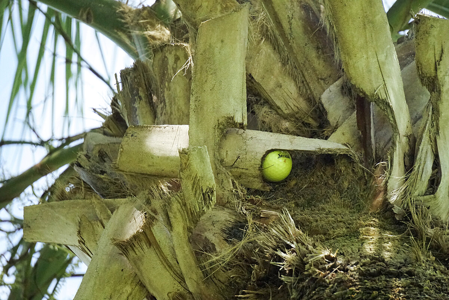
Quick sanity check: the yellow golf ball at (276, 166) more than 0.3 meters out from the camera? yes
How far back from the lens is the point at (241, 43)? approximately 0.778 meters
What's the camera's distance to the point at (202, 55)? approximately 0.776 meters
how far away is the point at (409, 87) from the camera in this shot approximately 0.825 meters
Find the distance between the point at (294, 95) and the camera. approximately 0.890 meters
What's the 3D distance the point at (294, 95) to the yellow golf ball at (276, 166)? approximately 0.143 meters
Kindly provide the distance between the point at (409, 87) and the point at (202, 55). approximately 0.269 meters
